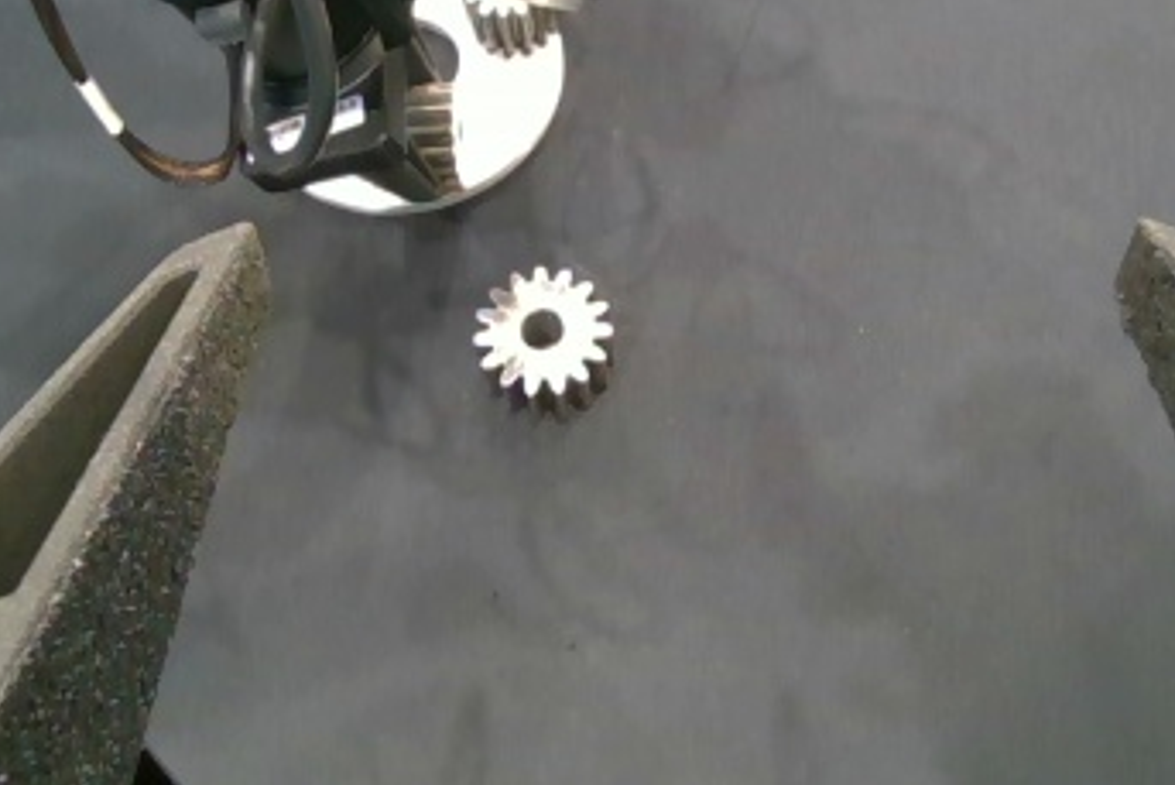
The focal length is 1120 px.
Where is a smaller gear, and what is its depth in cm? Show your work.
Location: (549, 330)
Opposite edges: (478, 333), (608, 345)
Span in the image = √((608 - 478)² + (345 - 333)²) = 131 px
Real span ≈ 4.9 cm
Distance = focal length × real span / span in the image = 1120 × 4.9 / 131 = 41.9 cm
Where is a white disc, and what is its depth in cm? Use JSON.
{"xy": [501, 83], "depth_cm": 46.9}
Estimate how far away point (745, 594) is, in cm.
39.3
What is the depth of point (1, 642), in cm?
7.4
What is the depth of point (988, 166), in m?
0.452
